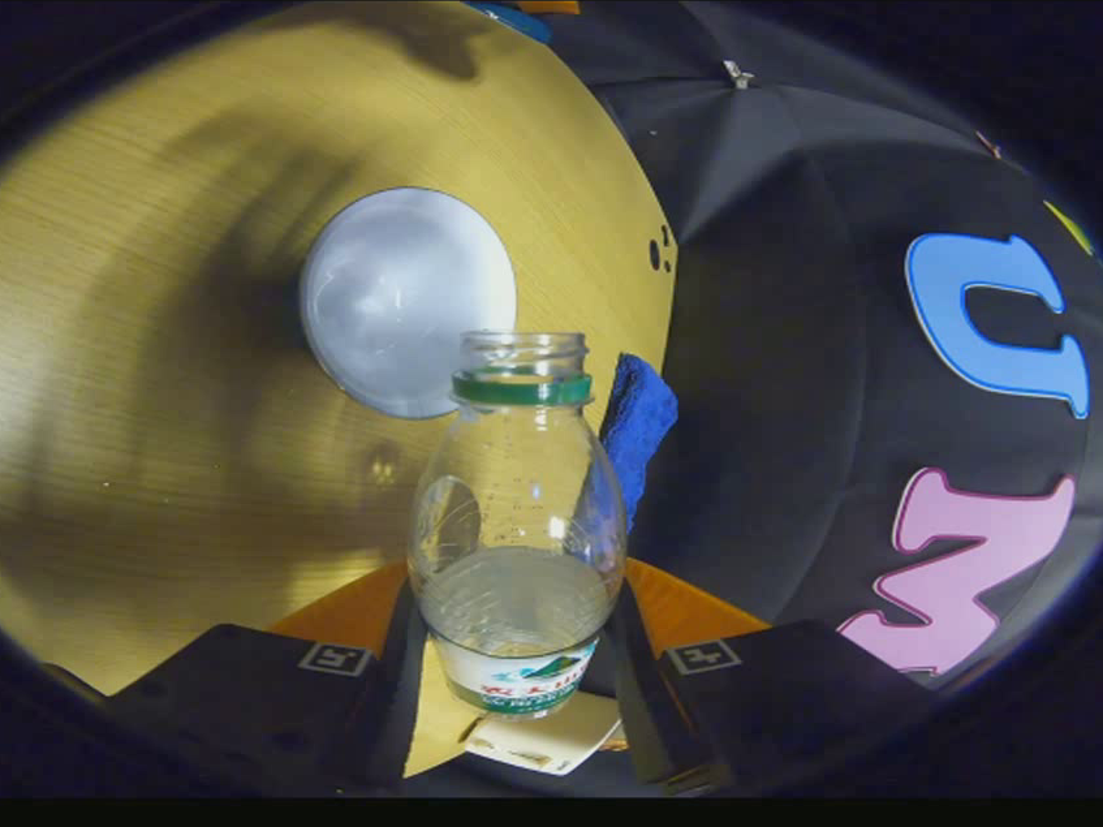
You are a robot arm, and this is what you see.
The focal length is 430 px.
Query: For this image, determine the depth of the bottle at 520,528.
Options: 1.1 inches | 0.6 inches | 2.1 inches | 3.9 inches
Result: 3.9 inches
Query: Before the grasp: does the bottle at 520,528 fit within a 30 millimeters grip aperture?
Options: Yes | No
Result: No
